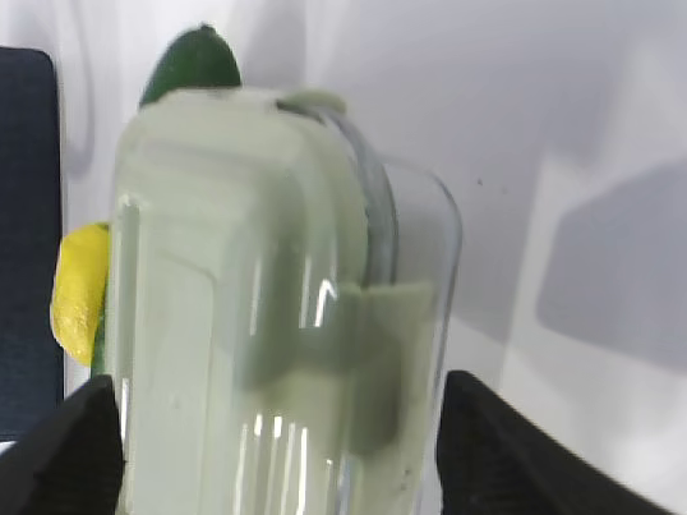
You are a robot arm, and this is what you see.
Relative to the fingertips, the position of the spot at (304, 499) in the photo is lower.
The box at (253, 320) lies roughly 19 millimetres from the fingertips.
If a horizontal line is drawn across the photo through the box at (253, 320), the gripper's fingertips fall below it.
